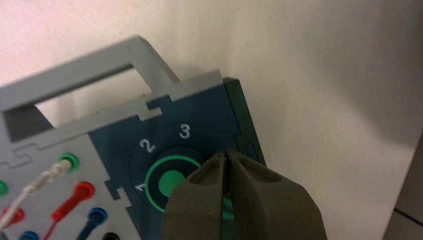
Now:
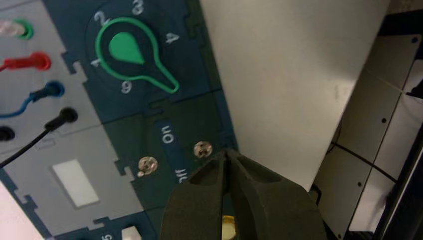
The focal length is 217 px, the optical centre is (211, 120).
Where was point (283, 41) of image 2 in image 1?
[326, 120]
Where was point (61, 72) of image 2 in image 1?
[104, 199]
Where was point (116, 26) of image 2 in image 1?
[164, 164]
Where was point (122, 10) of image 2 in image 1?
[169, 136]
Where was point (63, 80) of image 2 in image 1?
[106, 206]
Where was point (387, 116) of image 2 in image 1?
out of view
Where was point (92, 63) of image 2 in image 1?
[136, 187]
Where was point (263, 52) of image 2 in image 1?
[306, 132]
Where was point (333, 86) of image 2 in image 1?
[387, 160]
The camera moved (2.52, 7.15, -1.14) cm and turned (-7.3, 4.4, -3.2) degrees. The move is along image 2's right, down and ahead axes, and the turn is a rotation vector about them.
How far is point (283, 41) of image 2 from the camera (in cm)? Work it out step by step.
Same point in image 1: (326, 120)
Lens distortion: small
With the camera's turn undone = (326, 120) rotated by (7.3, -4.4, 3.2) degrees = (307, 99)
Shift in y = 99 - 41 = 58 px
Pixels from centre = 99 - 120 = -21 px
Depth = (focal length * move down - pixels from centre * move ahead) / shift = (217 * 7.15 - (-21) * (-1.14)) / 58 = (1551.55 - 23.94) / 58 = 1527.61 / 58 = 26.3 cm
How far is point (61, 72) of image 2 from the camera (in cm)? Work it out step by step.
Same point in image 1: (104, 199)
Lens distortion: small
With the camera's turn undone = (104, 199) rotated by (7.3, -4.4, 3.2) degrees = (83, 165)
Shift in y = 165 - 72 = 93 px
Pixels from centre = 165 - 120 = 45 px
Depth = (focal length * move down - pixels from centre * move ahead) / shift = (217 * 7.15 - 45 * (-1.14)) / 93 = (1551.55 - (-51.3)) / 93 = 1602.85 / 93 = 17.2 cm
